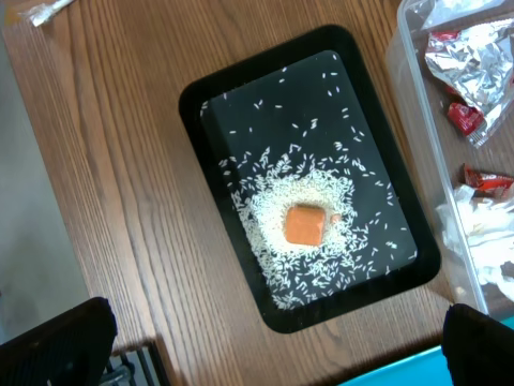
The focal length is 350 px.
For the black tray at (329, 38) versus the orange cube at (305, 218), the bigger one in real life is the black tray.
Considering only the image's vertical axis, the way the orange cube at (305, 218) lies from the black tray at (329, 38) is down.
